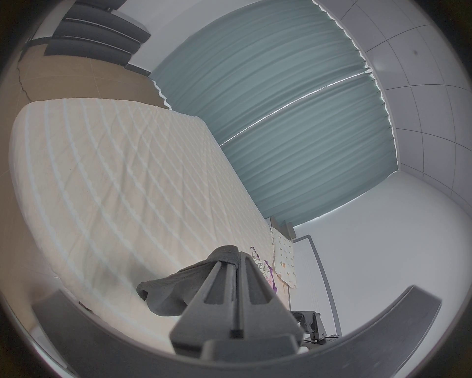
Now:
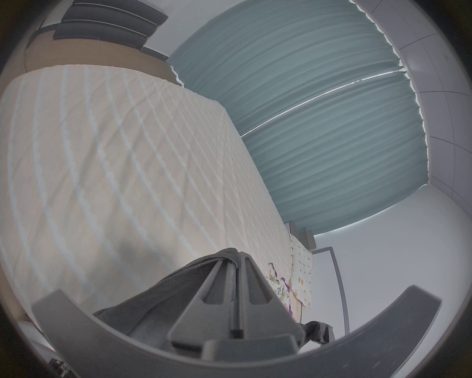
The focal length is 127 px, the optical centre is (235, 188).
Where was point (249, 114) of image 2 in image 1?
[226, 125]
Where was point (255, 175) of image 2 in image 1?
[233, 178]
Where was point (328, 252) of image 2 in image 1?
[307, 239]
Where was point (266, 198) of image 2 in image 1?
[245, 197]
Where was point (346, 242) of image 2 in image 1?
[322, 229]
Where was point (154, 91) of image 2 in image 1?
[151, 119]
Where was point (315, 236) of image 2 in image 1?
[294, 227]
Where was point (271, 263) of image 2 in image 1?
[252, 247]
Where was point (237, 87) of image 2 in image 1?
[215, 101]
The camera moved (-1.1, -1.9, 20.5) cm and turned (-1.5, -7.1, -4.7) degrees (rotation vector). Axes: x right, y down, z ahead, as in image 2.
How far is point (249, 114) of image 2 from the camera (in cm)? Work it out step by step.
In image 1: (226, 125)
Lens distortion: too large to triangulate
Depth: about 131.4 cm
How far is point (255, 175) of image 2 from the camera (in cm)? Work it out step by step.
In image 1: (233, 178)
Lens distortion: small
With the camera's turn undone = (233, 178) rotated by (1.5, 7.1, 4.7) degrees = (250, 175)
Shift in x = 250 - 255 = -5 px, too small to triangulate
Depth: about 107.4 cm
